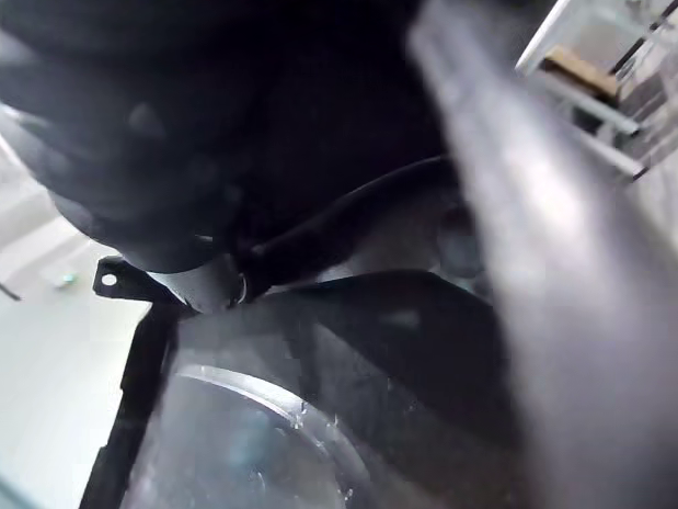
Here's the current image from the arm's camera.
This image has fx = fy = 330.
By my estimate, the spot at [433, 342] is 5 inches from the camera.
The range from the camera to the spot at [390, 359] is 6 inches.
The distance from the spot at [108, 239] to the spot at [390, 359] is 5 inches.
